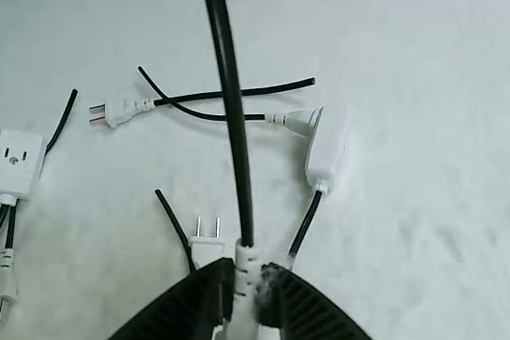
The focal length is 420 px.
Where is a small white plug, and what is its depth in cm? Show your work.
Position in the image: (118, 111)
Opposite edges: (121, 100), (123, 123)
Span in pixels = sqrt((123 - 121)^2 + (123 - 100)^2) = 23 px
True span ≈ 1.8 cm
Depth = focal length * true span / span in pixels = 420 * 1.8 / 23 = 32.9 cm
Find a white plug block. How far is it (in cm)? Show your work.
Position in the image: (17, 163)
Opposite edges: (7, 203), (25, 133)
Span in pixels = sqrt((25 - 7)^2 + (203 - 133)^2) = 72 px
True span ≈ 5.6 cm
Depth = focal length * true span / span in pixels = 420 * 5.6 / 72 = 32.7 cm
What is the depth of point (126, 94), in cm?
34.9
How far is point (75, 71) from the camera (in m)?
0.370
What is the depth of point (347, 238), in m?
0.267
